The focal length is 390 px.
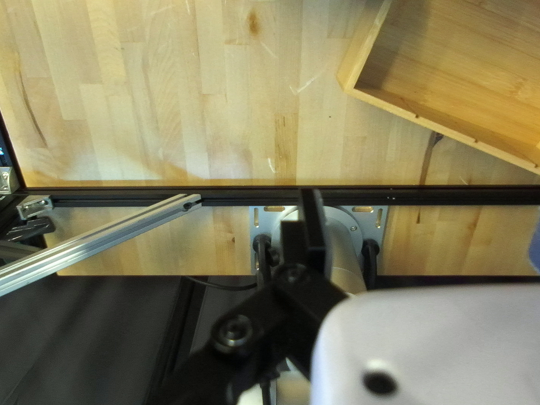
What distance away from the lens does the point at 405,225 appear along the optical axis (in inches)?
21.64

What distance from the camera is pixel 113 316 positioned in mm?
1007

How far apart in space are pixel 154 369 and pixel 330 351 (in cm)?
93.5

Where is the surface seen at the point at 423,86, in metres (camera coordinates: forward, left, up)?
(0.442, -0.174, 0.131)

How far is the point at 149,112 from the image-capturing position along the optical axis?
468 mm

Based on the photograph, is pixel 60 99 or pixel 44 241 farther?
pixel 44 241

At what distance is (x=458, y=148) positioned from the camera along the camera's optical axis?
489mm

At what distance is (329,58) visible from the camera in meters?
0.435

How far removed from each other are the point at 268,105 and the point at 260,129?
3.2 cm

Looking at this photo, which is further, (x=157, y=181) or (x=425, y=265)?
(x=425, y=265)

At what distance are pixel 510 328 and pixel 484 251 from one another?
563 millimetres

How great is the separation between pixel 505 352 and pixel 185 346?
967 mm

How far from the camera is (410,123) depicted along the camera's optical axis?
473mm

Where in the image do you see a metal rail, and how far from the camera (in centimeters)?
(68,251), 41.3 centimeters

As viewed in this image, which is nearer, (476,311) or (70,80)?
(476,311)

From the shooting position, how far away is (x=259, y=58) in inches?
17.13

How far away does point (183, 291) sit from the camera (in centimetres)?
107.8

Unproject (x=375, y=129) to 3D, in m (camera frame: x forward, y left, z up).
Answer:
(0.477, -0.128, 0.088)
